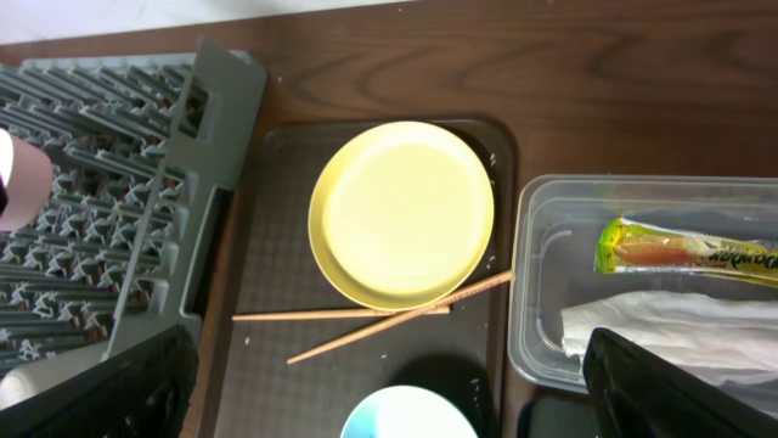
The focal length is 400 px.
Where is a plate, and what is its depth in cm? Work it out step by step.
Position in the image: (401, 214)
Opposite edges: (401, 122), (401, 309)
Size in the image = 309 - 122 = 187 px
Physical size ~ 18.5 cm
Distance = focal length * physical size / size in the image = 400 * 18.5 / 187 = 39.6 cm
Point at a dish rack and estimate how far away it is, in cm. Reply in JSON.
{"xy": [139, 121], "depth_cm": 51.9}
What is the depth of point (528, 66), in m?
0.389
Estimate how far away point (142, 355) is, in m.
0.078
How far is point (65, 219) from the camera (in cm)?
54.4
